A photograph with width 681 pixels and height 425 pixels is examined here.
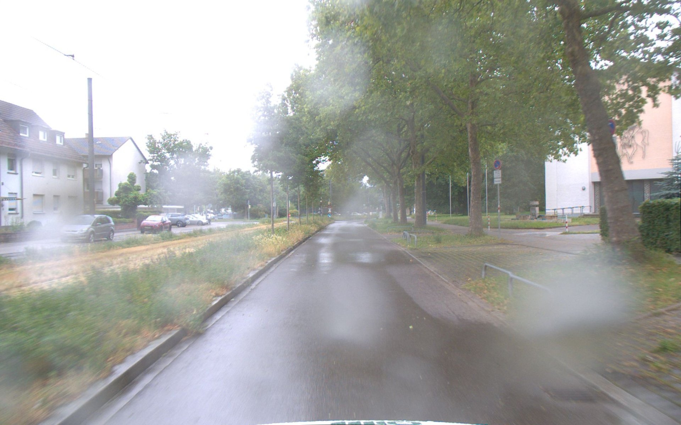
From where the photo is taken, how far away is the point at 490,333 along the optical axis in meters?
7.44

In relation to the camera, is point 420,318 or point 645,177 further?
point 645,177

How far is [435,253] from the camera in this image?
1928 centimetres

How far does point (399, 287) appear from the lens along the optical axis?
11.6 meters

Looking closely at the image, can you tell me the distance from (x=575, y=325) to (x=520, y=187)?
7167 cm

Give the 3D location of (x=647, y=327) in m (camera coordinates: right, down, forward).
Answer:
(3.85, 1.44, 7.31)

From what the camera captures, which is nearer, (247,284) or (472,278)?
(247,284)

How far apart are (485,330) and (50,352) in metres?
5.09

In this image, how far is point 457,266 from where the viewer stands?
1501 cm

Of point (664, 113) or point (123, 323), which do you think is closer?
point (123, 323)

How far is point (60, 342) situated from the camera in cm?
490

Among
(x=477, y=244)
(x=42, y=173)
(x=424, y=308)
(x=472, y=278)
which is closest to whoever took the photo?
(x=424, y=308)

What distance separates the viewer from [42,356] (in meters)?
4.74

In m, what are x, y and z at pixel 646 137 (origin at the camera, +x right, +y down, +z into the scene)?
(29.17, -6.66, 55.68)

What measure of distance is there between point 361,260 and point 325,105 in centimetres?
1911

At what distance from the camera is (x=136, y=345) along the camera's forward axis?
18.8 ft

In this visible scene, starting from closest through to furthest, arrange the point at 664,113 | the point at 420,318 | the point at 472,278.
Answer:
the point at 420,318, the point at 472,278, the point at 664,113

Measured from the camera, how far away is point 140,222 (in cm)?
5472

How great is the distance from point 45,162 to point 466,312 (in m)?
46.8

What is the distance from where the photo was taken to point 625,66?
620 inches

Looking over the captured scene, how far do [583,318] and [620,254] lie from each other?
519 centimetres

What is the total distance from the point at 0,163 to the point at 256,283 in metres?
37.3

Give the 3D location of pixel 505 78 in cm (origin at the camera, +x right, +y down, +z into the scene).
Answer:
(608, -474, 2175)
